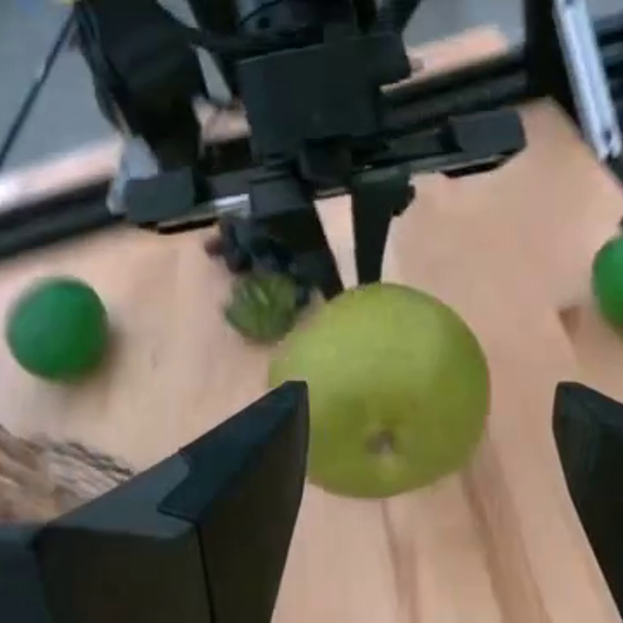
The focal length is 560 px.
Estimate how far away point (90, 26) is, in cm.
43.3
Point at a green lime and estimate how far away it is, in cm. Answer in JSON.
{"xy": [57, 327], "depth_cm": 40.9}
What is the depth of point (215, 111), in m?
0.563
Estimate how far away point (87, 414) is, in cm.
41.2
